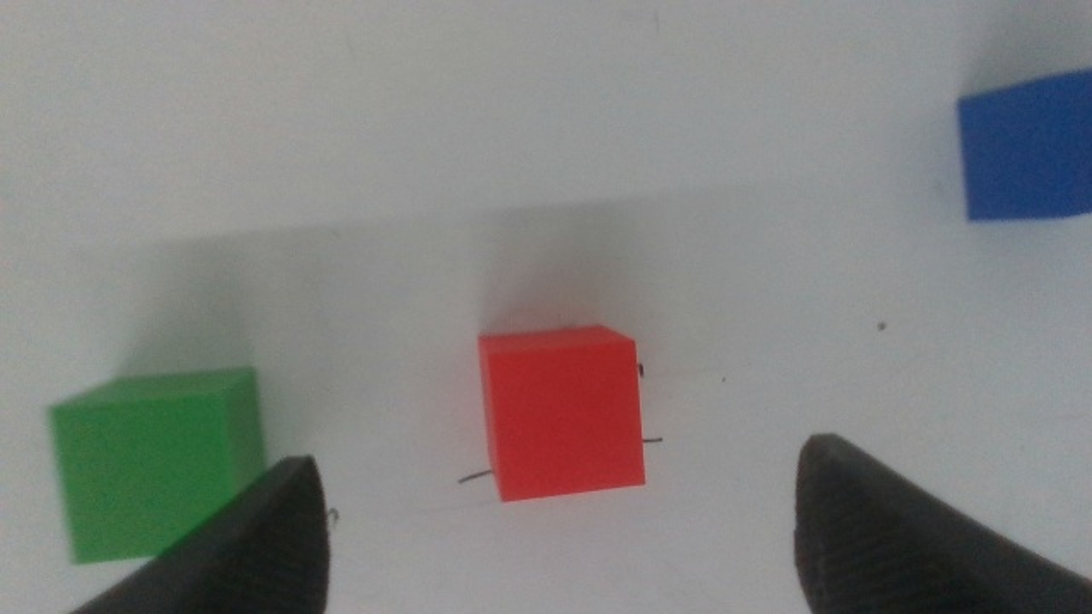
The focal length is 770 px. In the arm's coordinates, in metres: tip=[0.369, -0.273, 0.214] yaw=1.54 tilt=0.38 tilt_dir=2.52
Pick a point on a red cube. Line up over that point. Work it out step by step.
Red cube: pixel (562, 410)
Where the gripper would land: (457, 369)
Offset right in the image ≈ 0.026 m
Offset up in the image ≈ -0.007 m
Image right, in the arm's axes = (cos(yaw), sin(yaw)) = (cos(1.54), sin(1.54)) = (0.031, 1.000)
Image up, in the arm's axes = (-sin(yaw), cos(yaw)) = (-1.000, 0.031)
Move = offset right × image right + offset up × image up = 0.026 × (0.031, 1.000) + (-0.007) × (-1.000, 0.031) = (0.008, 0.026) m
Target = tip + move = (0.369, -0.273) + (0.008, 0.026) = (0.377, -0.247) m
Distance to move = √(0.008² + 0.026²) = 0.027 m
Lined up before the move (within 0.02 m)? 0.027 ≥ 0.02, so no
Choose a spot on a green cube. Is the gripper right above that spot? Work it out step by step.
Green cube: pixel (159, 461)
Where the gripper would land: (457, 369)
Offset right in the image ≈ -0.094 m
Offset up in the image ≈ -0.017 m
Image right, in the arm's axes = (cos(yaw), sin(yaw)) = (cos(1.54), sin(1.54)) = (0.031, 1.000)
Image up, in the arm's axes = (-sin(yaw), cos(yaw)) = (-1.000, 0.031)
Move = offset right × image right + offset up × image up = -0.094 × (0.031, 1.000) + (-0.017) × (-1.000, 0.031) = (0.014, -0.095) m
Target = tip + move = (0.369, -0.273) + (0.014, -0.095) = (0.383, -0.368) m
Distance to move = √(0.014² + (-0.095)²) = 0.096 m
Lined up (within 0.02 m)? 0.096 ≥ 0.02, so no
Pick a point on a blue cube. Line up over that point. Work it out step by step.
Blue cube: pixel (1024, 144)
Where the gripper would land: (457, 369)
Offset right in the image ≈ 0.217 m
Offset up in the image ≈ 0.080 m
Image right, in the arm's axes = (cos(yaw), sin(yaw)) = (cos(1.54), sin(1.54)) = (0.031, 1.000)
Image up, in the arm's axes = (-sin(yaw), cos(yaw)) = (-1.000, 0.031)
Move = offset right × image right + offset up × image up = 0.217 × (0.031, 1.000) + 0.080 × (-1.000, 0.031) = (-0.073, 0.219) m
Target = tip + move = (0.369, -0.273) + (-0.073, 0.219) = (0.296, -0.054) m
Distance to move = √((-0.073)² + 0.219²) = 0.231 m
Lined up before the move (within 0.02 m)? 0.231 ≥ 0.02, so no
